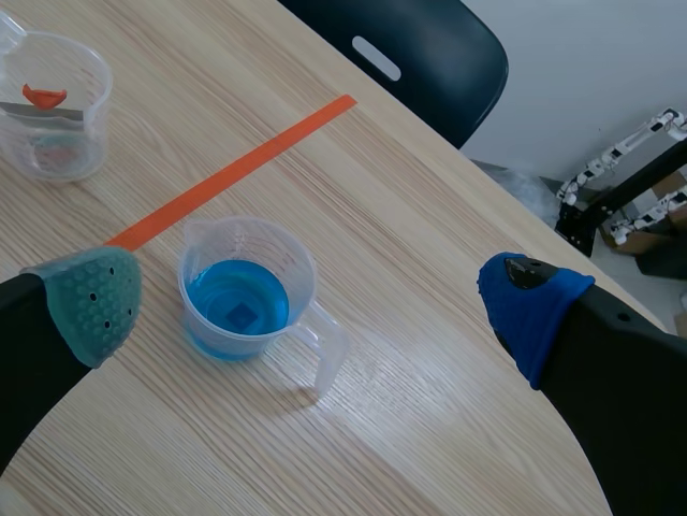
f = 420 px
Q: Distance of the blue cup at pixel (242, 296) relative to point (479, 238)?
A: I get 302 millimetres.
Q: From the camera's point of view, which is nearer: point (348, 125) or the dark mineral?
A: I don't see any dark mineral in this image.
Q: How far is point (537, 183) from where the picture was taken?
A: Estimated at 1747 millimetres.
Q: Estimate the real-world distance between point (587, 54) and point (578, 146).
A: 414 millimetres
